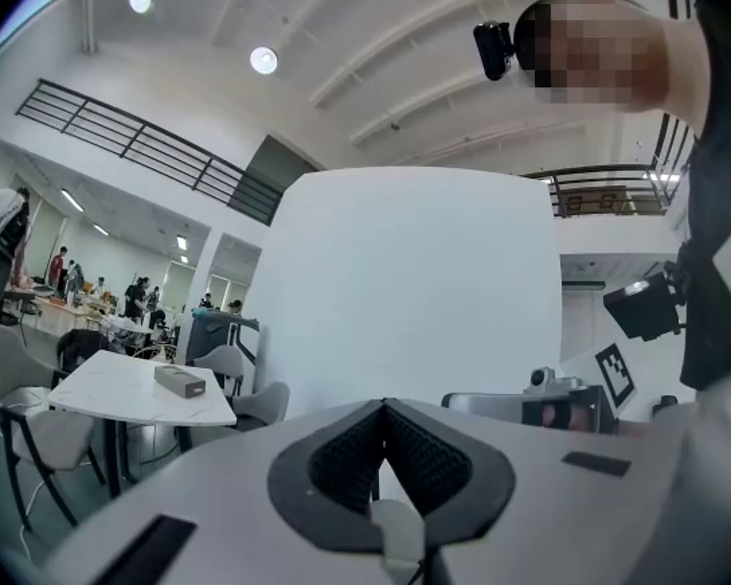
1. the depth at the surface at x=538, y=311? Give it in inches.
Somewhere near 25.8 inches.
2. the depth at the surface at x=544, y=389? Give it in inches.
Somewhere near 6.1 inches.
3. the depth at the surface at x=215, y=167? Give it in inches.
Somewhere near 121.5 inches.
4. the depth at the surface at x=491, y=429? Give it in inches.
Somewhere near 2.5 inches.
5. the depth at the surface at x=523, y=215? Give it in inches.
Somewhere near 31.2 inches.
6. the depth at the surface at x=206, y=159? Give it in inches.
Somewhere near 115.9 inches.
